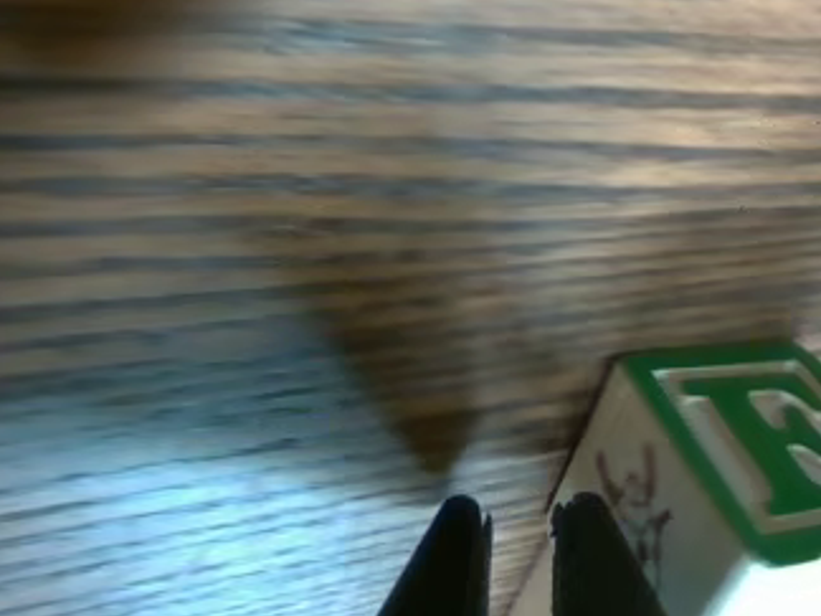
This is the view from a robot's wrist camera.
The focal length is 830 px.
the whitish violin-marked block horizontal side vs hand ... right
